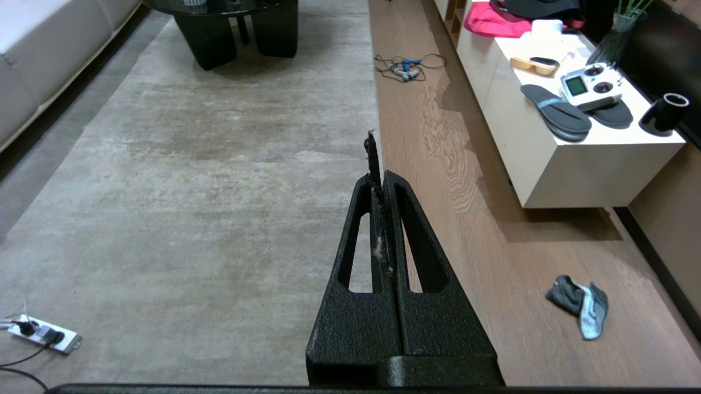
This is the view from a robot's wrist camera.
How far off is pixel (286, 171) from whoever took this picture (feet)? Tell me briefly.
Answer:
5.0 feet, roughly.
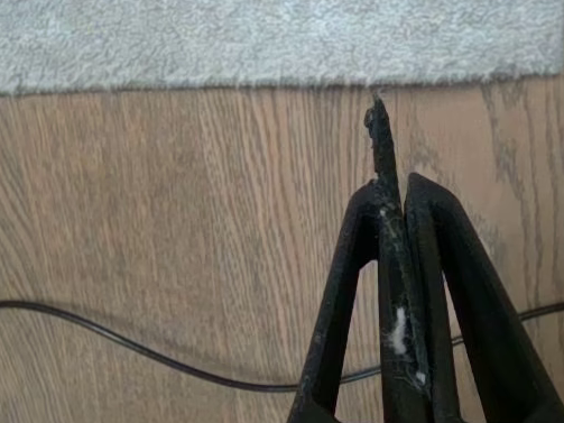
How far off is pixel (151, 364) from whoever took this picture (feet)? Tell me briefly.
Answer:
1.9 feet, roughly.
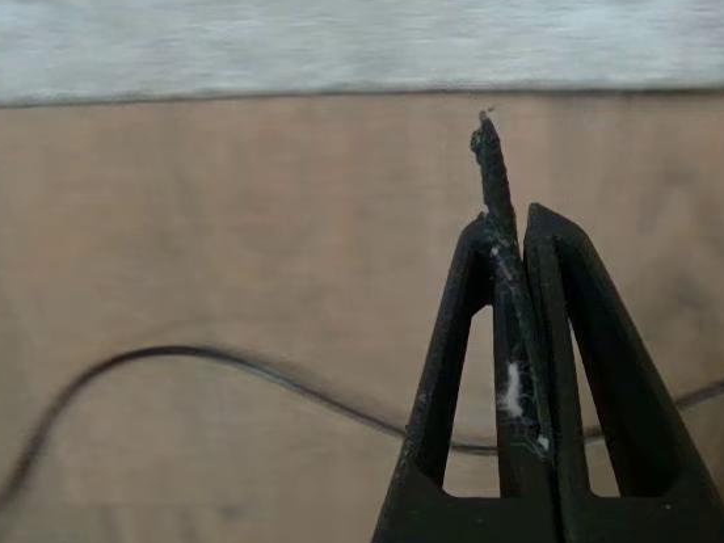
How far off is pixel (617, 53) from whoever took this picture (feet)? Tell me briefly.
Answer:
1.4 feet, roughly.
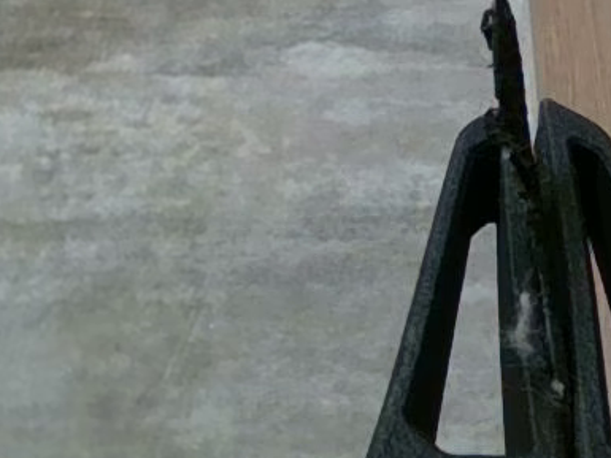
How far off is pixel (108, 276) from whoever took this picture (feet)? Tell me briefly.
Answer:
4.5 feet, roughly.
